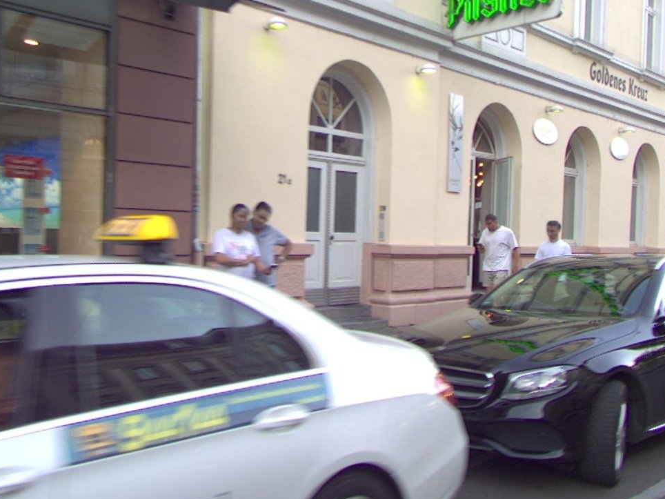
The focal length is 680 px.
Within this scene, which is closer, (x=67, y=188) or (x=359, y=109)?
(x=67, y=188)

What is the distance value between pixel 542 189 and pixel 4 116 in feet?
33.5

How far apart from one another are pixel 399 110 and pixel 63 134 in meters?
5.18

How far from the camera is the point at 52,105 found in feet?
21.5

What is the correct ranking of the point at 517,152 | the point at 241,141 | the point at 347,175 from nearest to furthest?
1. the point at 241,141
2. the point at 347,175
3. the point at 517,152

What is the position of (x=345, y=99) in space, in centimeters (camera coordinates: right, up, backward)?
(19, 232, -1101)

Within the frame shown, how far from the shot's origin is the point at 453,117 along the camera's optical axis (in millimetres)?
11788

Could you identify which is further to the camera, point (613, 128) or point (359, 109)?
point (613, 128)

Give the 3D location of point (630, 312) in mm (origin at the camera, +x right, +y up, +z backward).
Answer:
(2205, -453, -5409)

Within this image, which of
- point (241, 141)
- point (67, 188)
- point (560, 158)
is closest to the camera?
point (67, 188)

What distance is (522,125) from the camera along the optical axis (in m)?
13.6

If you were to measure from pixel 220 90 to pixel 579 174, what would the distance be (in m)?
10.8

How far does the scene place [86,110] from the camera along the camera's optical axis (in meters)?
6.92

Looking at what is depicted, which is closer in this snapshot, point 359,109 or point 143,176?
point 143,176

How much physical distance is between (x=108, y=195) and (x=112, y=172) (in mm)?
241

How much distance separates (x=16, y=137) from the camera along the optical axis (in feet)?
35.2

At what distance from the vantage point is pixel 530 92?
1370cm

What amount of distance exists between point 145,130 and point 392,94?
457 cm

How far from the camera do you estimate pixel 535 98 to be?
45.4 feet

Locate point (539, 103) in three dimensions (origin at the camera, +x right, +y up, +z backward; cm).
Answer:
(402, 278, -1397)

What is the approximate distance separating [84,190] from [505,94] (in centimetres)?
853

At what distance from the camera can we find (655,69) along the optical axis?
17653 millimetres

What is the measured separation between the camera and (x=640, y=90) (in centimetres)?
1745
